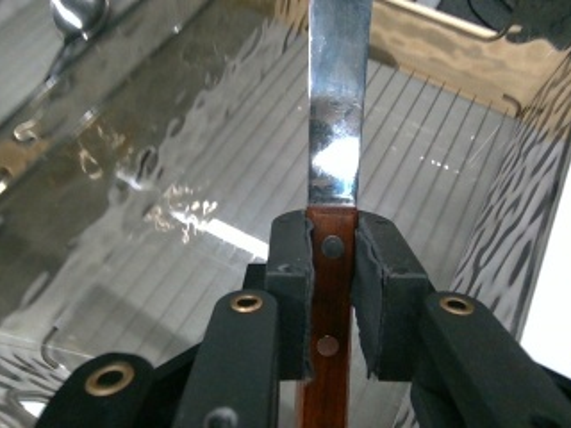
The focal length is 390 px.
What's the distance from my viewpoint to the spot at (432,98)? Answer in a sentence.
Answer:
By my estimate, the spot at (432,98) is 9.2 in from the camera.
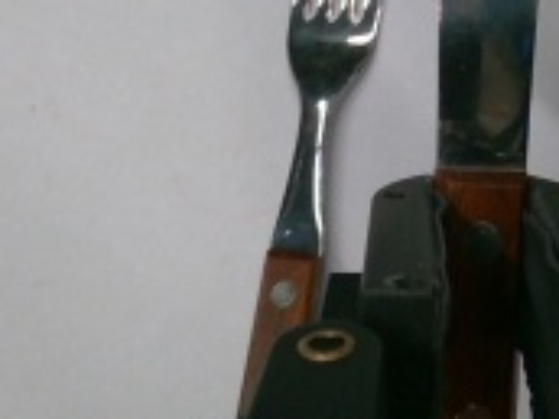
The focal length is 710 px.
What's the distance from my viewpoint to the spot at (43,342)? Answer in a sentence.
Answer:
By my estimate, the spot at (43,342) is 7.3 in from the camera.
